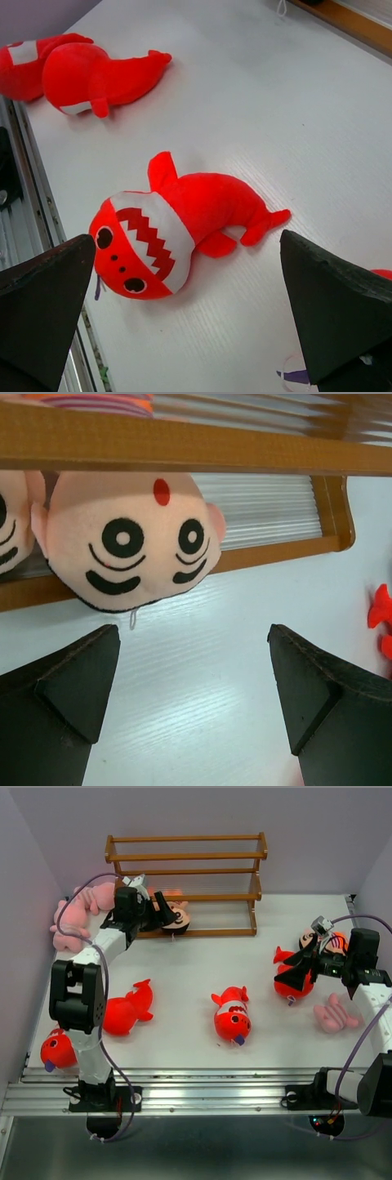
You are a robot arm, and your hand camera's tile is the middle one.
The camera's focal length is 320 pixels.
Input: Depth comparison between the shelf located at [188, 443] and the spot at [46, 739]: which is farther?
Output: That's the shelf located at [188, 443].
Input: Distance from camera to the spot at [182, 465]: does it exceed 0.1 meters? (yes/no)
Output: Yes
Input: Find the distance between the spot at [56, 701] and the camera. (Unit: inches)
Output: Around 3.5 inches.
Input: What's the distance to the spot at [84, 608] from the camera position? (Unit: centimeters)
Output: Looks like 26.3 centimeters.
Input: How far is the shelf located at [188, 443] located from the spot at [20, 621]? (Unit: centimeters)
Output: About 18.3 centimeters, straight-line.
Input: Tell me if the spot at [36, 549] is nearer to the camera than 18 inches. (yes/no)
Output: Yes
